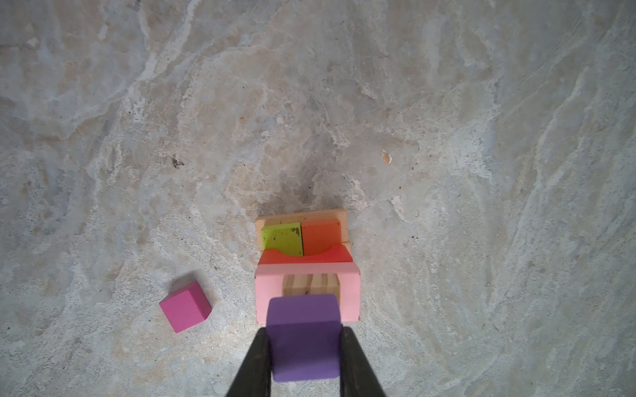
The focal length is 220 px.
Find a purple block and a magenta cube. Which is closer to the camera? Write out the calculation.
Purple block: at (303, 328), depth ≈ 8.7 cm
Magenta cube: at (186, 308), depth ≈ 19.1 cm
Depths: 8.7 < 19.1
Answer: purple block
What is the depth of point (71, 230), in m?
0.193
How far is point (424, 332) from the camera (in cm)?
21.6
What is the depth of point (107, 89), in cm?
17.6
